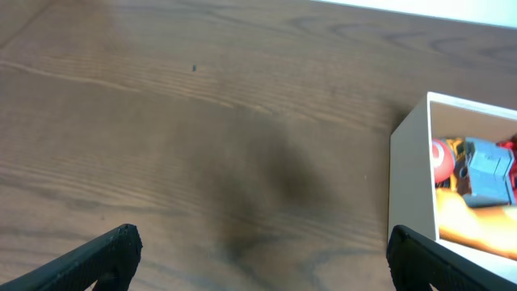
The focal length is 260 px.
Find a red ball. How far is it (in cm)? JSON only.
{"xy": [442, 160], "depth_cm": 31.6}
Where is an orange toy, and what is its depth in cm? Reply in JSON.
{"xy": [478, 227], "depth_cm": 27.9}
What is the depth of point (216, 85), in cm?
44.7
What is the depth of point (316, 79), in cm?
46.2
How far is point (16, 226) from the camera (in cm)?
31.8
